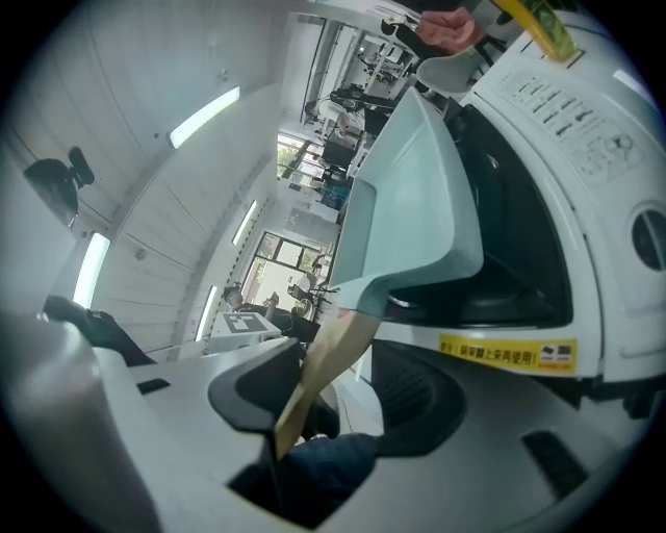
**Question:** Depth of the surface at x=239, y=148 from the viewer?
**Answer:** 2.3m

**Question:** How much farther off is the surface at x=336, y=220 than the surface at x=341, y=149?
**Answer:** 3.3m

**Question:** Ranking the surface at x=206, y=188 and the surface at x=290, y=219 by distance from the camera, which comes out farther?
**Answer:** The surface at x=290, y=219

